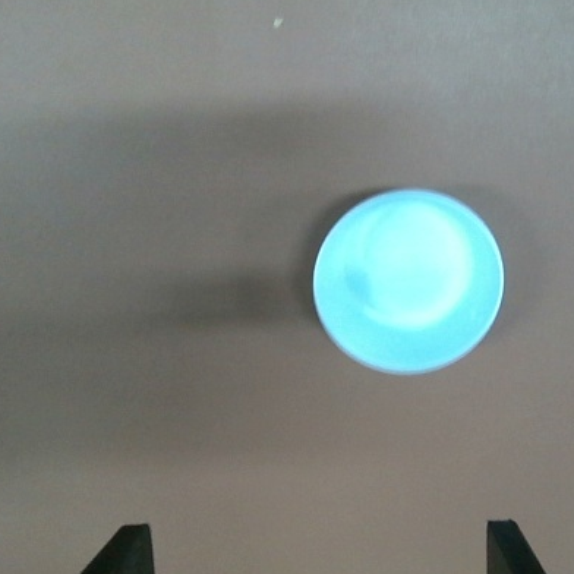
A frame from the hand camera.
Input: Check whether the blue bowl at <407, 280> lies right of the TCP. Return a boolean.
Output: True
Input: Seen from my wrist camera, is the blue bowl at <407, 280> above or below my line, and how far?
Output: 0.064 m up
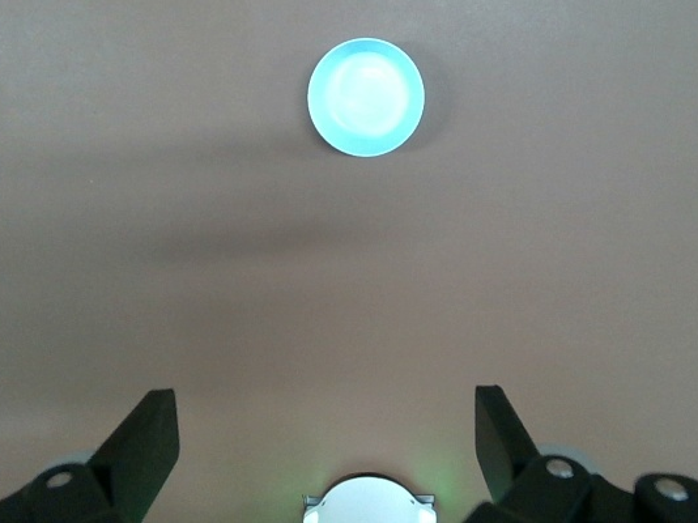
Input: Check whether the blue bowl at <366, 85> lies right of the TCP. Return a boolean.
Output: True
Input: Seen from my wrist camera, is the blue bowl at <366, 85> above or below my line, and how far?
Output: 0.151 m up
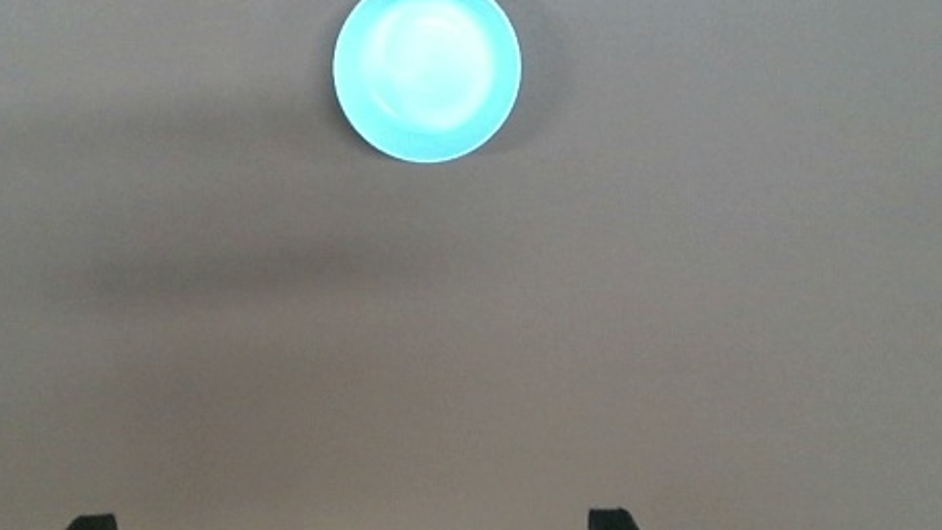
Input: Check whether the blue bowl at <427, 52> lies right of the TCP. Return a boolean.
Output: True
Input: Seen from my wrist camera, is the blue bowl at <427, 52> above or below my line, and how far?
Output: 0.139 m up
